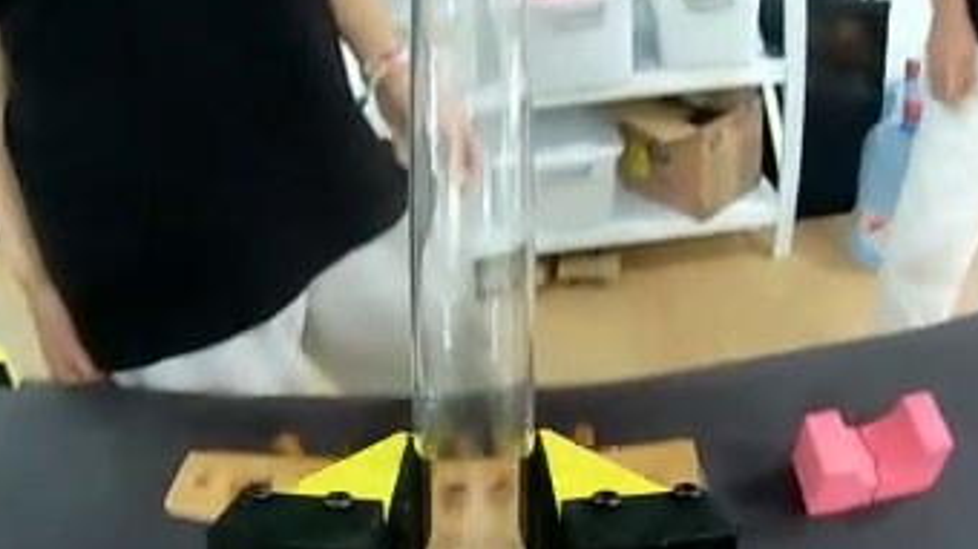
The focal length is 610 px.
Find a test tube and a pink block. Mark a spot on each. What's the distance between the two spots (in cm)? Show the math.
Test tube: at (467, 271), depth ~ 10.0 cm
Pink block: at (875, 449), depth ~ 26.9 cm
Gap across the image ~ 24.4 cm
Depth gap = 26.9 - 10.0 = 16.9 cm
Straight-line distance = sqrt(gap across the image**2 + depth gap**2) = sqrt(24.4**2 + 16.9**2) = 29.7 cm
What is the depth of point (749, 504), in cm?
28.3
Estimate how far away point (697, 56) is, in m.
1.36
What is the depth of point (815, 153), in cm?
163.1
